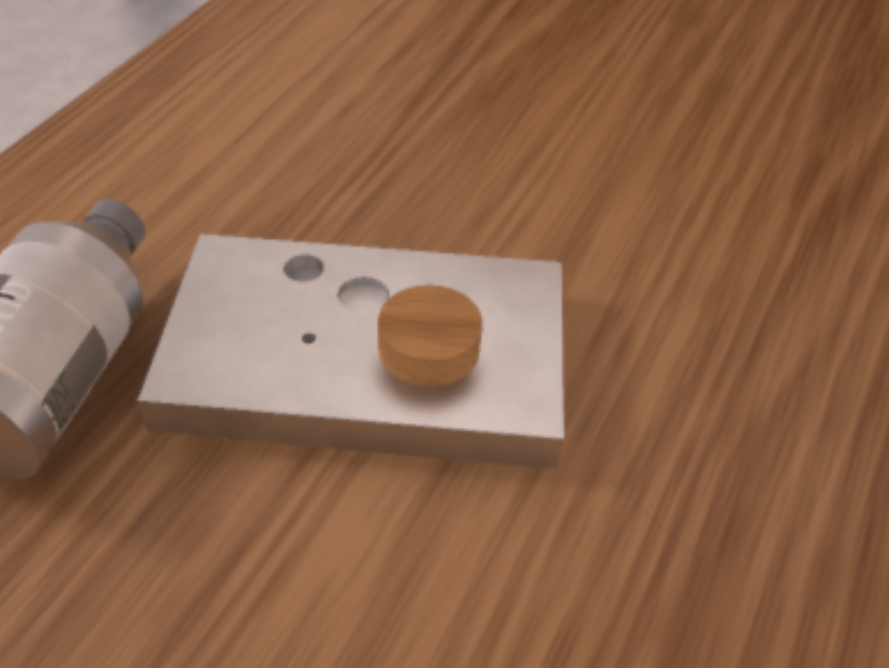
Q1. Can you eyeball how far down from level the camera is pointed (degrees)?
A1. 46

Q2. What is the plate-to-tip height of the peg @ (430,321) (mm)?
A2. 19

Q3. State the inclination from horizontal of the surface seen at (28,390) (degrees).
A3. 56

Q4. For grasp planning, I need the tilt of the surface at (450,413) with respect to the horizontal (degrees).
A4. 0

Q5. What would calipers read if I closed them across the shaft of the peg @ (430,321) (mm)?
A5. 50

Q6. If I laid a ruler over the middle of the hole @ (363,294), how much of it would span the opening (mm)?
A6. 27

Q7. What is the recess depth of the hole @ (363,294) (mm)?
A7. 6

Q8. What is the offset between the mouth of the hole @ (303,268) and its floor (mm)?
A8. 9

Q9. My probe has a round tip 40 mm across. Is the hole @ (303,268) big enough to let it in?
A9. no

